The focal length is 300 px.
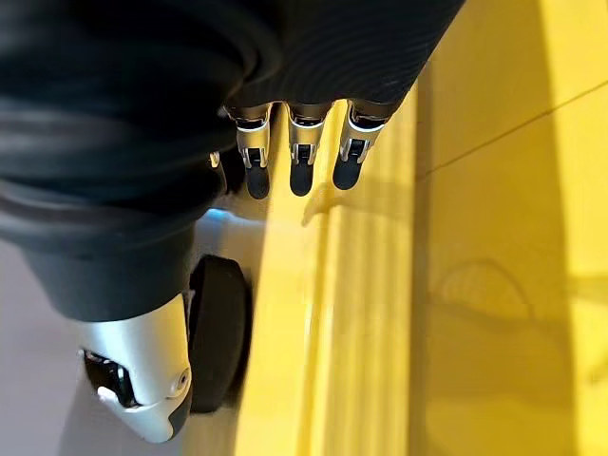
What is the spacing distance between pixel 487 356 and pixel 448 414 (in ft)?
0.258

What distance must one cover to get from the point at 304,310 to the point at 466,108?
0.360m

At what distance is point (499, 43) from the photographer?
0.345m

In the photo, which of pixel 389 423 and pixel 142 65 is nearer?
pixel 142 65

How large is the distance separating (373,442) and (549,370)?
195 mm

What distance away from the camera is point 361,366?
0.153 meters

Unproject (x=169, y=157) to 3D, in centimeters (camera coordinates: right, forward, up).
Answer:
(-2.1, 5.2, 1.5)

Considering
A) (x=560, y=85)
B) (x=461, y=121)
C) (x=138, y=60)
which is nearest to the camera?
(x=138, y=60)

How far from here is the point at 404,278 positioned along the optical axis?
0.168 m

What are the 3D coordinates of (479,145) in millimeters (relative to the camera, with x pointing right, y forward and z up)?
(218, 346, 111)

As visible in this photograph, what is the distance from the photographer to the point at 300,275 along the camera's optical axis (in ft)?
0.554

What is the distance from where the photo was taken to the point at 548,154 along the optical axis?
0.909 ft

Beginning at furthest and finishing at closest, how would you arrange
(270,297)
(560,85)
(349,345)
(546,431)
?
(560,85) → (546,431) → (270,297) → (349,345)

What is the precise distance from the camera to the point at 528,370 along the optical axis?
25.9cm

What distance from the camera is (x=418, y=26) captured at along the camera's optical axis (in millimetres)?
62

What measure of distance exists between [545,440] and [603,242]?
0.530 ft

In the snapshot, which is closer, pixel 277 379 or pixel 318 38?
pixel 318 38

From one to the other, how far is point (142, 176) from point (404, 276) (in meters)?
0.150

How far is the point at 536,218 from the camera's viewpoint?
276 mm

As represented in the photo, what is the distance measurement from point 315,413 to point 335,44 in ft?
0.483

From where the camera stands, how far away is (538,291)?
0.264 metres

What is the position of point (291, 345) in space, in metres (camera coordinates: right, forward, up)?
(0.001, 0.162, -0.055)
